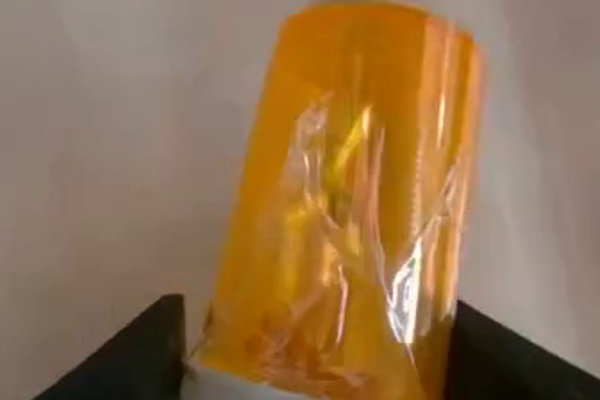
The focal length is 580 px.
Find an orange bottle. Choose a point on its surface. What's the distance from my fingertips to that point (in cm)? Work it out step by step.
Where the fingertips would meet: pixel (313, 320), depth ~ 10.9 cm
Orange bottle: pixel (318, 363), depth ~ 7.9 cm
Ahead = object depth - fingertip depth = 7.9 - 10.9 = -3.0 cm
Right of the fingertips ~ -0.2 cm
Down from the fingertips ~ 0.1 cm
Straight-line distance = sqrt(ahead**2 + right**2 + down**2) = sqrt((-3.0)**2 + (-0.2)**2 + 0.1**2) = 3.0 cm
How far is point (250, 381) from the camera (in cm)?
8.0
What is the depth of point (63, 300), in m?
0.132
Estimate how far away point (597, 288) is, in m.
0.142
